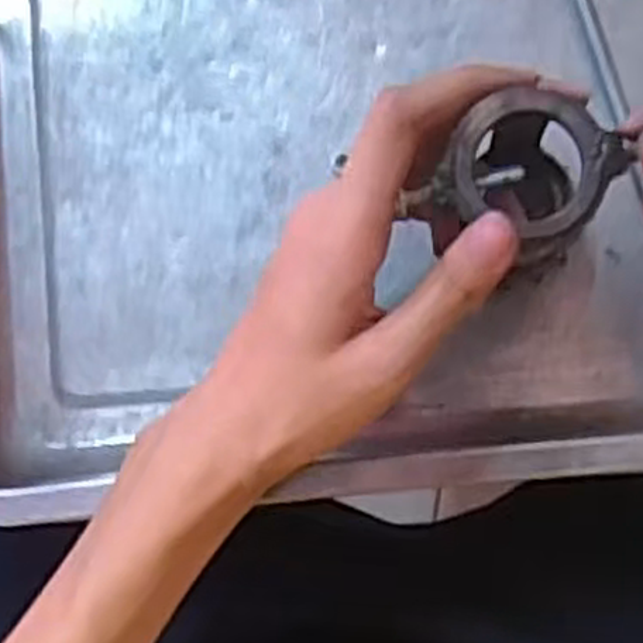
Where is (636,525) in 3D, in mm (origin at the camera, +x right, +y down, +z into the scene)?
(138, 89, 452)

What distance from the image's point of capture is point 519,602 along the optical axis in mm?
456

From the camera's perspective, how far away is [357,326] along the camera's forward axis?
1.114 feet

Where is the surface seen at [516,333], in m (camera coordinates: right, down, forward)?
(0.080, 0.005, 0.432)

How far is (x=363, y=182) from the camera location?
32.7 cm

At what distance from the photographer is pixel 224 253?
44.9 centimetres

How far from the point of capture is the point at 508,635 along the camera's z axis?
0.457 m

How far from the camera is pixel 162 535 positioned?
344 mm

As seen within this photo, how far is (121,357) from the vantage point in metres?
0.447

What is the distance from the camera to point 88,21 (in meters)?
0.463

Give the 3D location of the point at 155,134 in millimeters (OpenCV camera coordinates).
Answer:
(-68, -77, 457)

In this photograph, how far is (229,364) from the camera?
0.356m
